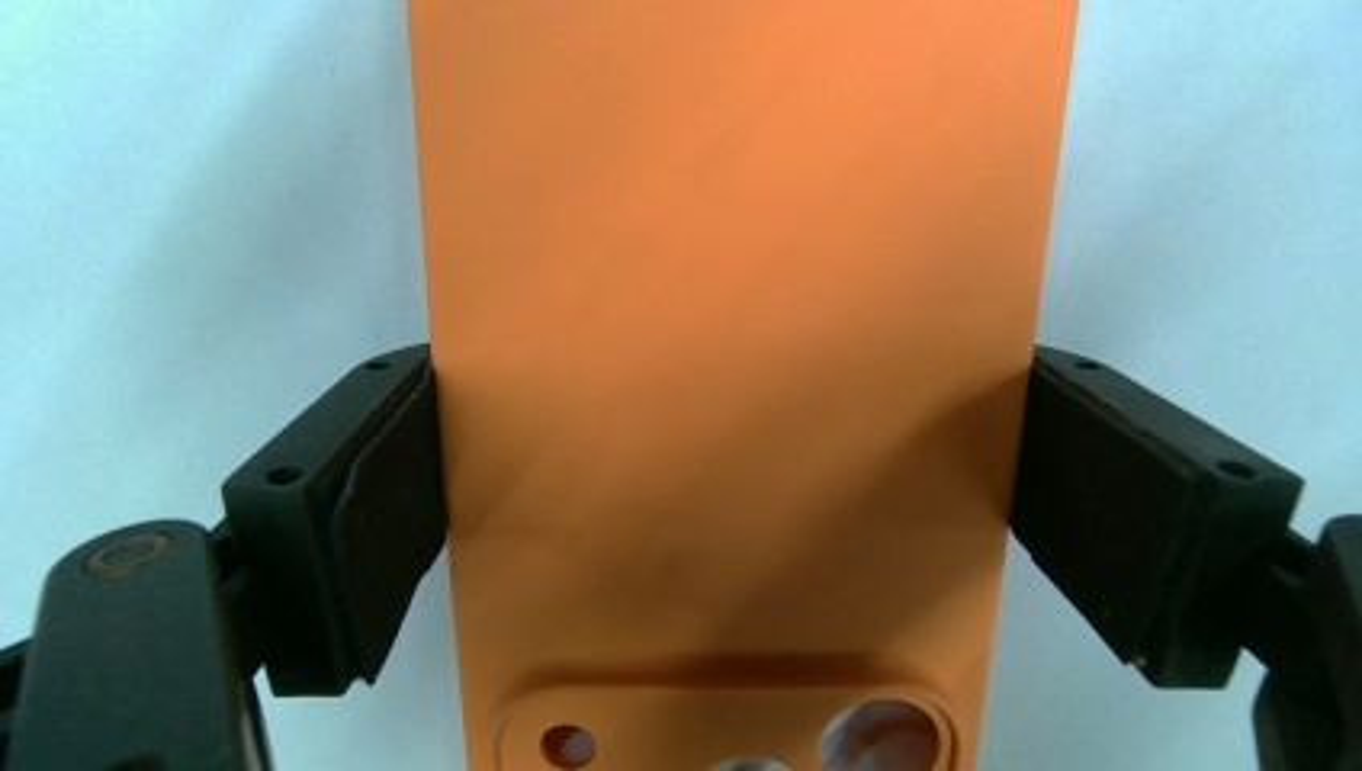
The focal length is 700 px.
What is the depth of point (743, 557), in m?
0.09
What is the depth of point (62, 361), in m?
0.10
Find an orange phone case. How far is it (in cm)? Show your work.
Position in the image: (740, 181)
Endpoints: (441, 385), (1023, 385)
Size in the image = 1023 − 441 = 582 px
Physical size ≈ 6.8 cm
Distance = focal length × physical size ÷ size in the image = 700 × 6.8 ÷ 582 = 8.2 cm
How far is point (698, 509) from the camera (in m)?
0.09
